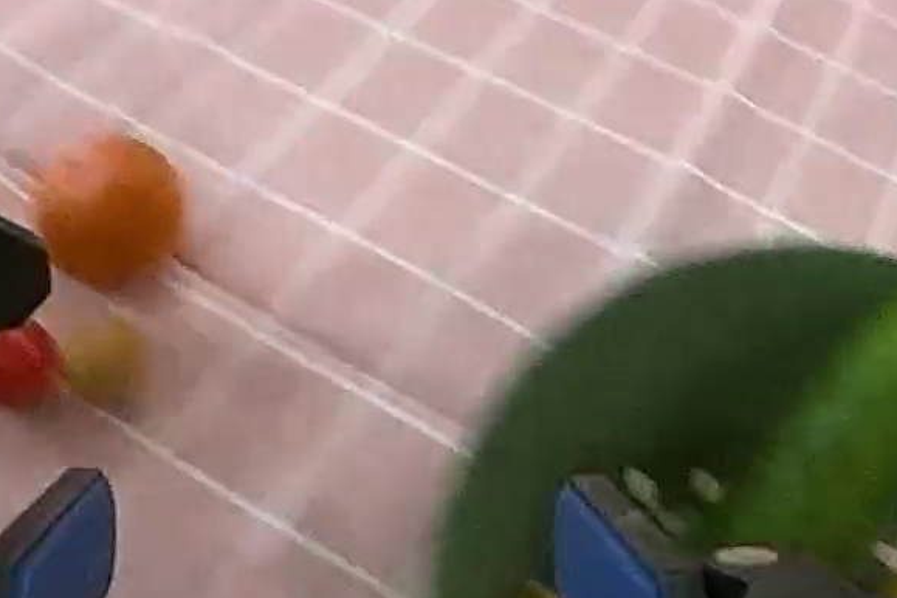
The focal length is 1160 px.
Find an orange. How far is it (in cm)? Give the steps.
Position in the image: (103, 202)
Edges: (78, 144), (144, 274)
Size in pixels = √((144 − 78)² + (274 − 144)²) = 146 px
True size ≈ 4.3 cm
Distance from the camera = focal length × true size ÷ size in pixels = 1160 × 4.3 ÷ 146 = 34.2 cm
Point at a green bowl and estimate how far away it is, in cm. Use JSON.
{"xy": [679, 377], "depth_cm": 28.0}
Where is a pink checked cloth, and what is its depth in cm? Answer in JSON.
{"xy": [463, 47], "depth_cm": 42.8}
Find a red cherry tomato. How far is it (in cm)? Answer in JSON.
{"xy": [8, 369], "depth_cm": 30.9}
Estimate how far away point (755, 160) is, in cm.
39.6
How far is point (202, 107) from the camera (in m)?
0.403
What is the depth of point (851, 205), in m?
0.385
